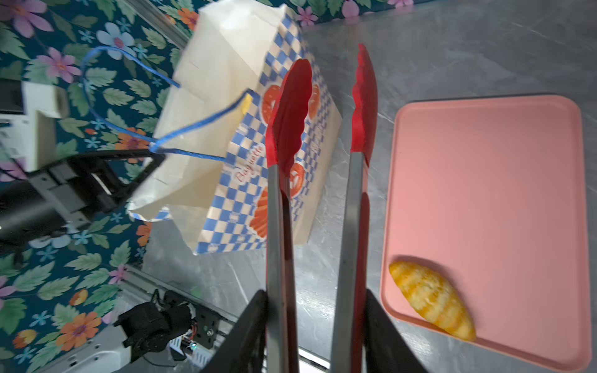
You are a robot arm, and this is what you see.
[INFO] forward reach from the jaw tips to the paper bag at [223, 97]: 309 millimeters
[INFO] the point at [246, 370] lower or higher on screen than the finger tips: lower
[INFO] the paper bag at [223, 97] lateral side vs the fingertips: left
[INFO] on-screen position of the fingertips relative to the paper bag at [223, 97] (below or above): below
